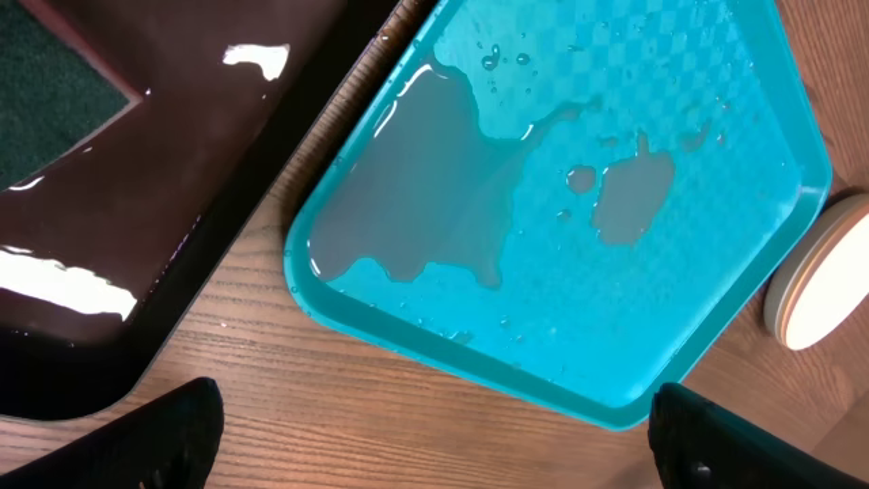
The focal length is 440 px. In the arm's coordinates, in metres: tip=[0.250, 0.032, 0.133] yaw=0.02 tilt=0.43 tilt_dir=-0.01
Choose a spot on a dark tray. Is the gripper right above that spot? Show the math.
Dark tray: at (76, 357)
Going straight down, the gripper lands at: (311, 197)
Offset right in the picture ≈ -0.109 m
Offset up in the picture ≈ -0.058 m
Picture right, in the arm's axes = (cos(yaw), sin(yaw)) = (cos(0.02), sin(0.02)) = (1.000, 0.020)
Picture up, in the arm's axes = (-sin(yaw), cos(yaw)) = (-0.020, 1.000)
Move = offset right × picture right + offset up × picture up = -0.109 × (1.000, 0.020) + (-0.058) × (-0.020, 1.000) = (-0.108, -0.060) m
Target = tip + move = (0.250, 0.032) + (-0.108, -0.060) = (0.142, -0.028) m
Distance to move = √((-0.108)² + (-0.060)²) = 0.124 m
Lined up (within 0.02 m)? 0.124 ≥ 0.02, so no
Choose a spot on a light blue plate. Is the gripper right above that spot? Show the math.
Light blue plate: at (602, 318)
Going straight down, the gripper lands at: (311, 197)
Offset right in the picture ≈ 0.215 m
Offset up in the picture ≈ -0.137 m
Picture right, in the arm's axes = (cos(yaw), sin(yaw)) = (cos(0.02), sin(0.02)) = (1.000, 0.020)
Picture up, in the arm's axes = (-sin(yaw), cos(yaw)) = (-0.020, 1.000)
Move = offset right × picture right + offset up × picture up = 0.215 × (1.000, 0.020) + (-0.137) × (-0.020, 1.000) = (0.218, -0.133) m
Target = tip + move = (0.250, 0.032) + (0.218, -0.133) = (0.468, -0.101) m
Distance to move = √(0.218² + (-0.133)²) = 0.255 m
Lined up (within 0.02 m)? 0.255 ≥ 0.02, so no
